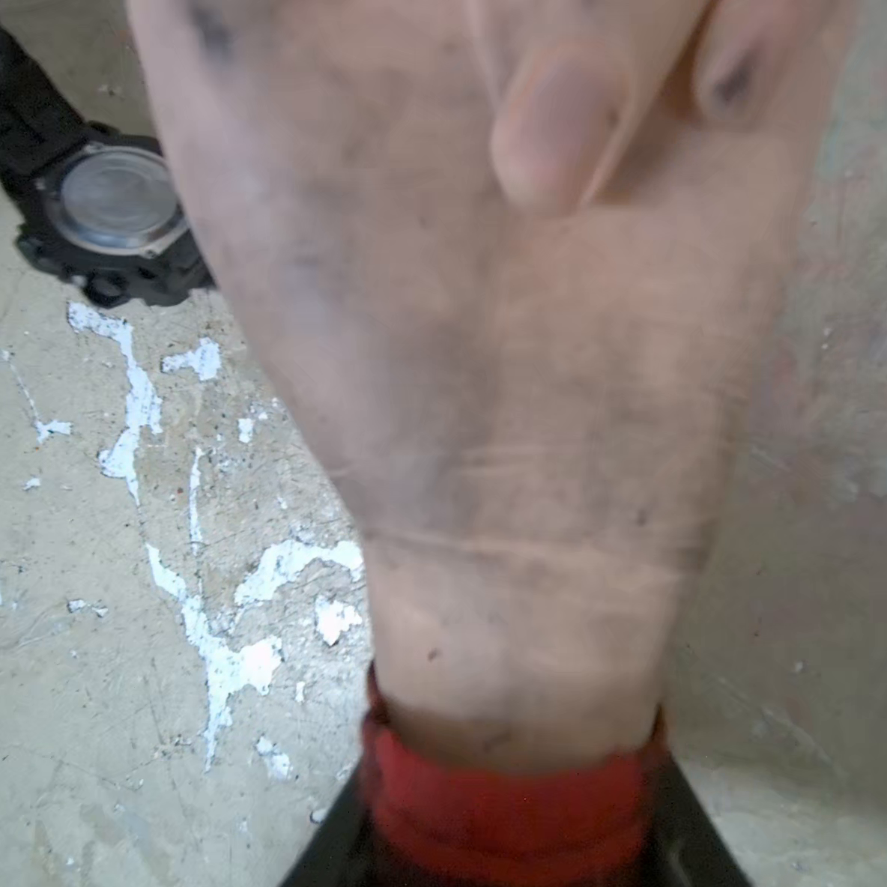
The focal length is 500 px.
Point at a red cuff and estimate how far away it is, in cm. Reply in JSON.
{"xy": [581, 831], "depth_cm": 5.9}
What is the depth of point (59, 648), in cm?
18.0
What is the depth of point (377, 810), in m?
0.066
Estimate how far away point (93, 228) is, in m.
0.141
